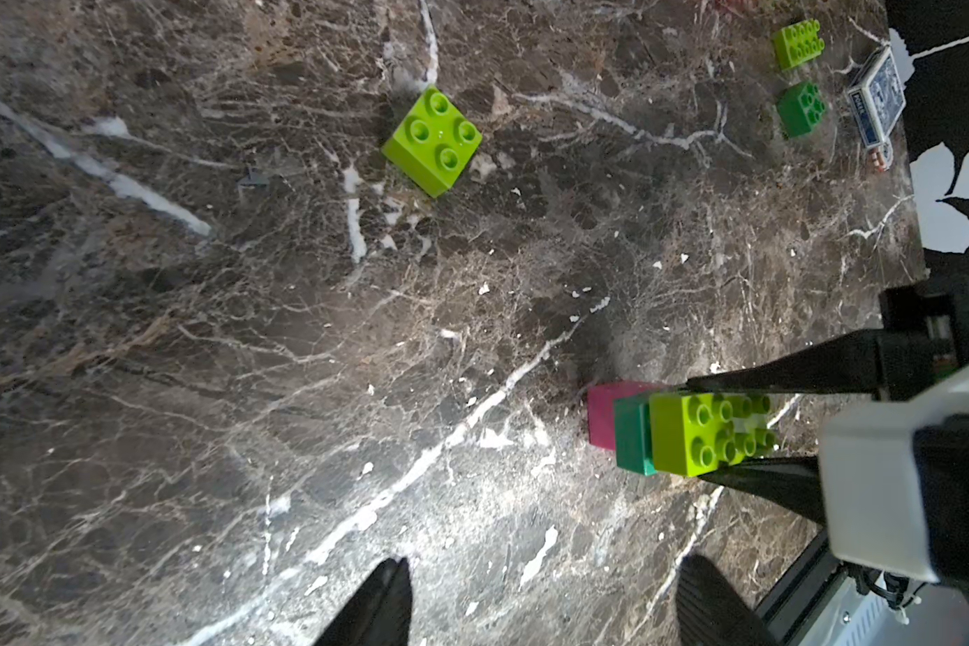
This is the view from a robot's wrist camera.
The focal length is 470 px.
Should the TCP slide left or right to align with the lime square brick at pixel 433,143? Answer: Left
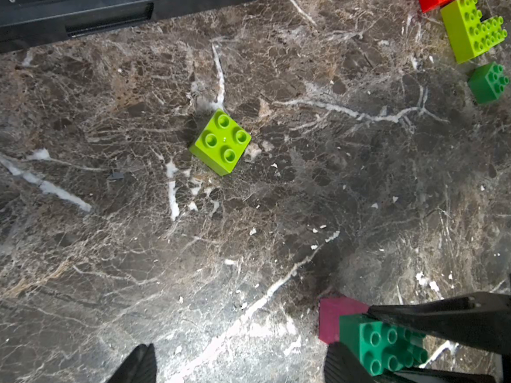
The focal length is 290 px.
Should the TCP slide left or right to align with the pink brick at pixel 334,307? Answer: Right
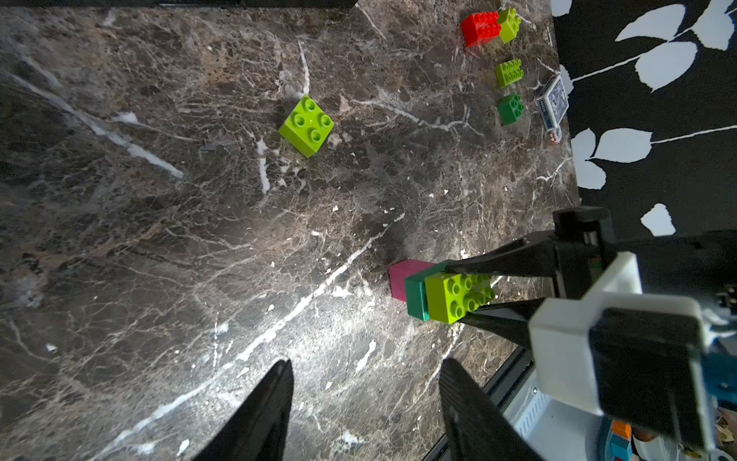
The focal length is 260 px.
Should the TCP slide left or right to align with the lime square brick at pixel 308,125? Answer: Left
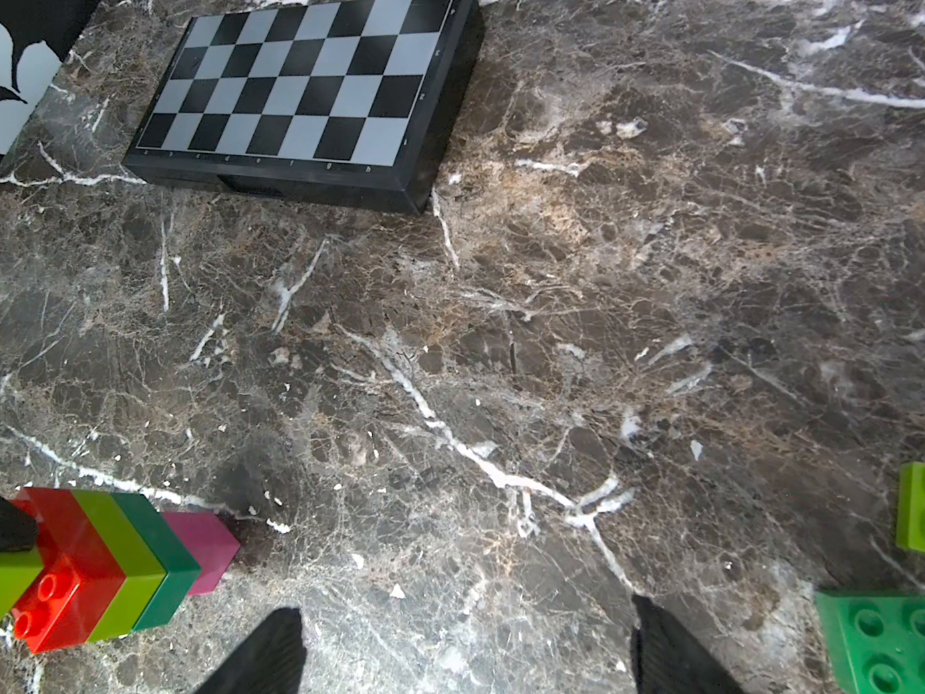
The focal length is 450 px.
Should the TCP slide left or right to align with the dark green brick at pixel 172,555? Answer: Left
